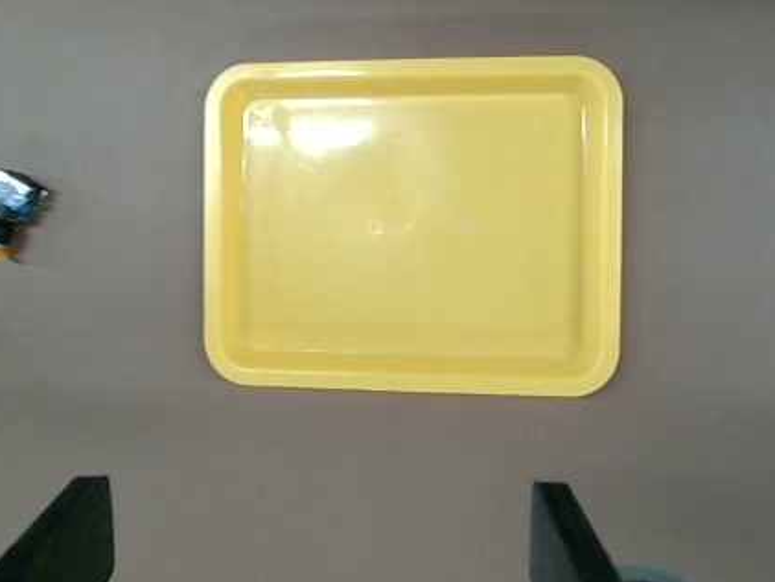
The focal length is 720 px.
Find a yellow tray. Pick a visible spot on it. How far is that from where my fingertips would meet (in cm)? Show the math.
Where the fingertips would meet: at (329, 496), depth ≈ 16.4 cm
Yellow tray: at (415, 214), depth ≈ 59.4 cm
Ahead = object depth - fingertip depth = 59.4 - 16.4 = 43.0 cm
Right of the fingertips ≈ 4.3 cm
Down from the fingertips ≈ -7.8 cm
Straight-line distance = √(ahead² + right² + down²) = √(43.0² + 4.3² + (-7.8)²) = 43.9 cm
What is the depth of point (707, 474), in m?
0.564
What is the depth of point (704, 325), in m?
0.564
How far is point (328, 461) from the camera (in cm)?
60.6
